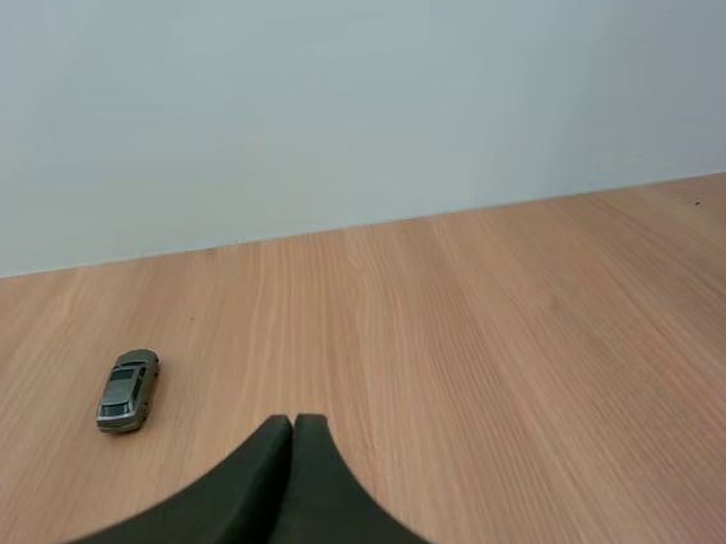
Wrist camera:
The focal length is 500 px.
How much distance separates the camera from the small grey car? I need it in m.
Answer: Approximately 0.289 m
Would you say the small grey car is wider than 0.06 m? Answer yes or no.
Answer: No
